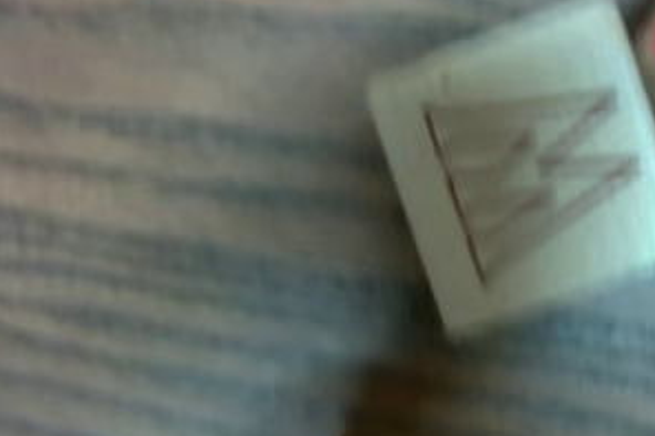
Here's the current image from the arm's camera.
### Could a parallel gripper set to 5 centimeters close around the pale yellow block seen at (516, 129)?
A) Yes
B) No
A) Yes

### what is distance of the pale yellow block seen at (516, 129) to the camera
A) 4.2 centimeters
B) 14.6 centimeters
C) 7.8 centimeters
C) 7.8 centimeters

